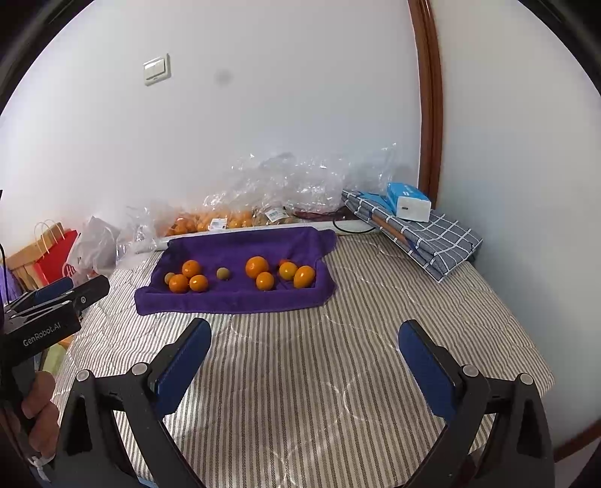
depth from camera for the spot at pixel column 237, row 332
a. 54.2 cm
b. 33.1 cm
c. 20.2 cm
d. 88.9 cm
b

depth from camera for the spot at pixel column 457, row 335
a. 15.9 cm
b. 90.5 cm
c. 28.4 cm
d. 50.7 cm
c

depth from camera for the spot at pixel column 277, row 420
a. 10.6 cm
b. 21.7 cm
b

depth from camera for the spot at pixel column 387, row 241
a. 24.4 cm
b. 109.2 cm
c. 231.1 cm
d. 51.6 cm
d

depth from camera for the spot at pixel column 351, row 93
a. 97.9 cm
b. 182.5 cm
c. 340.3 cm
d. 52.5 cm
d

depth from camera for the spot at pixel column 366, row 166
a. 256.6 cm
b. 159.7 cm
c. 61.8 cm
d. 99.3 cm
c

